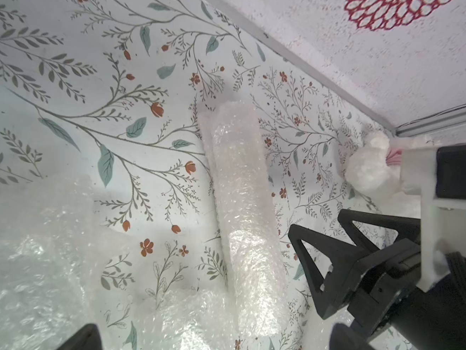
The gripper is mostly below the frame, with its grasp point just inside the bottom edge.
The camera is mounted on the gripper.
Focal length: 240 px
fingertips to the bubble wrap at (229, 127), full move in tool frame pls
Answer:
Right by 1.4 cm, then up by 3.0 cm, then forward by 25.1 cm
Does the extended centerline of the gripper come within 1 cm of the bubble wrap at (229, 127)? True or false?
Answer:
False
